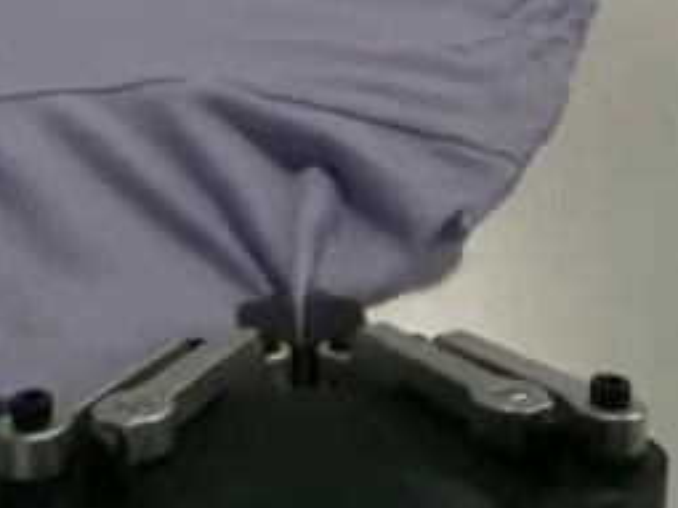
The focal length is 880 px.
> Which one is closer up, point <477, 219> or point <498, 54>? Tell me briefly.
It's point <477, 219>.
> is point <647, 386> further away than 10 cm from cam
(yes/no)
yes
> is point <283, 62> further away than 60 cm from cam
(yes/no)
no
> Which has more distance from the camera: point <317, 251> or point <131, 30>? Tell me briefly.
I think point <131, 30>.
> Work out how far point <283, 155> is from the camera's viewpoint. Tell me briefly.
It's about 27.9 cm away.
